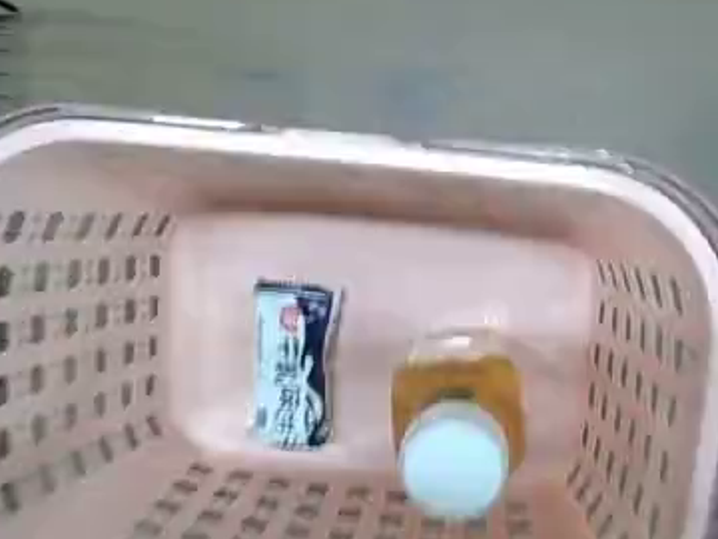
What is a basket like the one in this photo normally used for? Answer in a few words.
Holding or carrying items
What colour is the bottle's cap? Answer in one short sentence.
The bottle's cap is white.
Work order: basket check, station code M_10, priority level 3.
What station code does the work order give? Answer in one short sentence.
The station code is M_10.
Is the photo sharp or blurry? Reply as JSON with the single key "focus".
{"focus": "blurry"}
What's the z-distance of the point at (266, 226) from the camera? Answer in a sentence.
The z-distance from the camera to the point at (266, 226) is 17.3 inches.
Is the white packet seen at (292, 364) at less than 8 inches from the camera? (yes/no)
No.
What's farther from the viewpoint: the bottle seen at (453, 422) or the pink basket seen at (58, 364)? Answer in a sentence.
Of the pair the bottle seen at (453, 422) and the pink basket seen at (58, 364), the one farther out is the pink basket.
